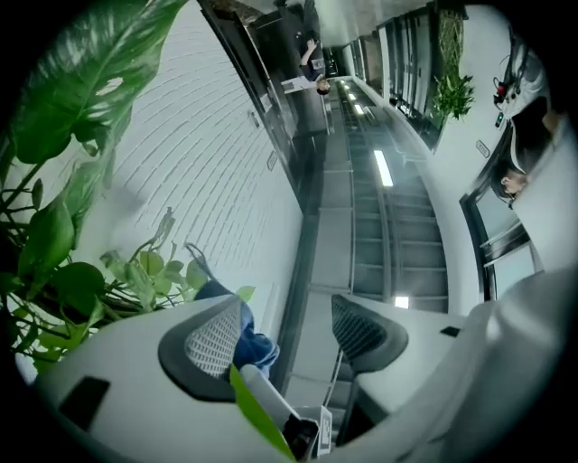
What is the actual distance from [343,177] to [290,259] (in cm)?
193.0

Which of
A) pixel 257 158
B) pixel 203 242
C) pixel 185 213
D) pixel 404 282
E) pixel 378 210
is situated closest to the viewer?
pixel 185 213

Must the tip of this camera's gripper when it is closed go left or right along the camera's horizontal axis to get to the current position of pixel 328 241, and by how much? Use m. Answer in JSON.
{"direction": "right", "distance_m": 0.639}

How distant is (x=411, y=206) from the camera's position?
7.103 feet

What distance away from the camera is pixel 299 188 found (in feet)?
8.06

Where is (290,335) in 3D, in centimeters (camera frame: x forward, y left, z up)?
(187.7, -5.4, -167.7)

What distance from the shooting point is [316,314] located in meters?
1.66

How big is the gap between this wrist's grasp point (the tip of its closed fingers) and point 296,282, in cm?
231.2

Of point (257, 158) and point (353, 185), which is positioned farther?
point (353, 185)

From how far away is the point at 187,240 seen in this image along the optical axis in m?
0.68

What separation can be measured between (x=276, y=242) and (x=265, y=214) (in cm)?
43.7

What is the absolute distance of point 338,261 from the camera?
189.6 centimetres

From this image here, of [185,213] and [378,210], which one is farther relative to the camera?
[378,210]

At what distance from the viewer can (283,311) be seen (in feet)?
6.44

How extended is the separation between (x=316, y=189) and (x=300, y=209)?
86.5 cm

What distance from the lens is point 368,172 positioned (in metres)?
2.82

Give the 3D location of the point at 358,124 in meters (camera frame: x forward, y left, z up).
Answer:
(3.646, -2.454, 3.622)

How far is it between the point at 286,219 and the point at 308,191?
1.42 m

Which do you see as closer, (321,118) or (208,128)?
(208,128)

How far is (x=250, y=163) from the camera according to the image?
1.14m

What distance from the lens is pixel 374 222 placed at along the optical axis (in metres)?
2.29

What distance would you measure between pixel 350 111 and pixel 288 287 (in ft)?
20.89

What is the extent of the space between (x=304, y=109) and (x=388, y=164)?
2373 mm

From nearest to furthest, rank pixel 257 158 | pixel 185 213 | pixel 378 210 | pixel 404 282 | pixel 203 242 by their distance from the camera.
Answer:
pixel 185 213 < pixel 203 242 < pixel 257 158 < pixel 404 282 < pixel 378 210

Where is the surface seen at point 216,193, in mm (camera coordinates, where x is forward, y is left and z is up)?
(844, 475, 246)

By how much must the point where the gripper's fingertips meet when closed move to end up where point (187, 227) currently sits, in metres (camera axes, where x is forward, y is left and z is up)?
(0.564, 0.571, 0.071)

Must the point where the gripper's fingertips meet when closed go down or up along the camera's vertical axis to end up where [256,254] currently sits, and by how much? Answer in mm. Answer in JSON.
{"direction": "down", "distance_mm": 184}
